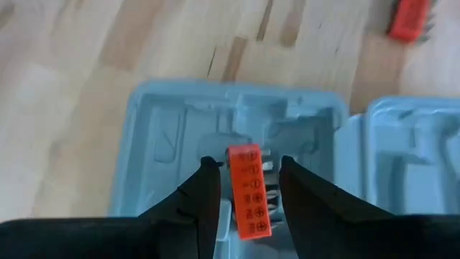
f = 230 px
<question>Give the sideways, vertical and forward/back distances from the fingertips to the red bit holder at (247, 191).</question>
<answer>0.1 cm to the left, then 1.7 cm down, then 0.7 cm forward</answer>
